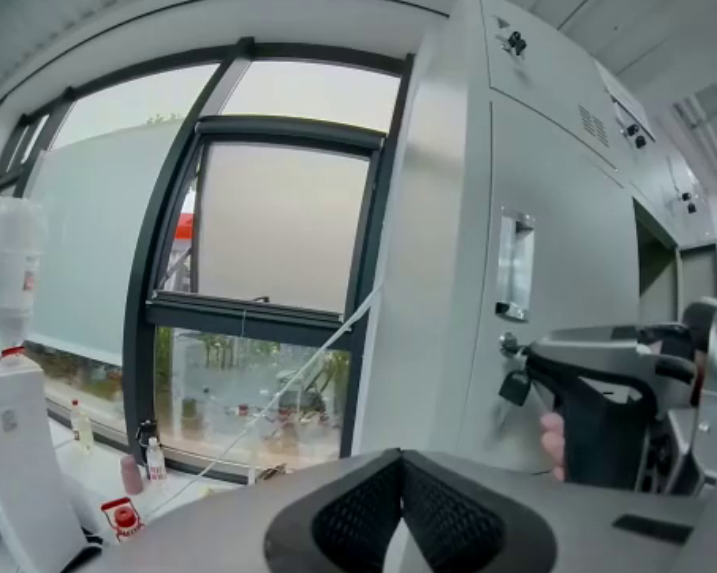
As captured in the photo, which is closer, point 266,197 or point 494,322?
point 494,322

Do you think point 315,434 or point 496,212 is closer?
point 496,212

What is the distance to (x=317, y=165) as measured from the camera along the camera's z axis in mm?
1087

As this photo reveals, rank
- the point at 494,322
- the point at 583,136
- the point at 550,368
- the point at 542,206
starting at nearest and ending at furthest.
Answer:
the point at 550,368 → the point at 494,322 → the point at 542,206 → the point at 583,136

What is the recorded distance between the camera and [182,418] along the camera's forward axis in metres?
0.995

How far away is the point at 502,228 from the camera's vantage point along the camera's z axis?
0.205 meters

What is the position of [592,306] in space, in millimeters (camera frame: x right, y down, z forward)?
(277, 12, 205)

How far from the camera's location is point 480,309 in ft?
0.630

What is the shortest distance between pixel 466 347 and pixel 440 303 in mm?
47

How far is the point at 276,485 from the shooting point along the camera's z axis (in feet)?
0.219

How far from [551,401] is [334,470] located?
0.152m

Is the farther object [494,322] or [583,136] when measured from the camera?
[583,136]

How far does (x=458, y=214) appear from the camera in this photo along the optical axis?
0.674ft

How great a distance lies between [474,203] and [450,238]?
40mm

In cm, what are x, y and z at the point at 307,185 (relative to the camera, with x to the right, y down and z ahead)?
(-23.5, -46.0, 108.9)

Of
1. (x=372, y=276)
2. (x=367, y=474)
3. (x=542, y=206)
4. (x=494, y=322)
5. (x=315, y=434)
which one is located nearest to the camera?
(x=367, y=474)

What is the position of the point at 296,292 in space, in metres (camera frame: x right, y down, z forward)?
(-0.277, 0.021, 1.081)

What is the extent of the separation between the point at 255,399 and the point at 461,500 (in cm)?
119.1

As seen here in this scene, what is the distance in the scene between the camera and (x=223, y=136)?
1025 mm

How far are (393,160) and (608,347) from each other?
1069 millimetres

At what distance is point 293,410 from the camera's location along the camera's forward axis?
3.523ft

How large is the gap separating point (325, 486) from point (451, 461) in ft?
0.182

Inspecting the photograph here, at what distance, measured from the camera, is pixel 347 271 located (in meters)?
1.070
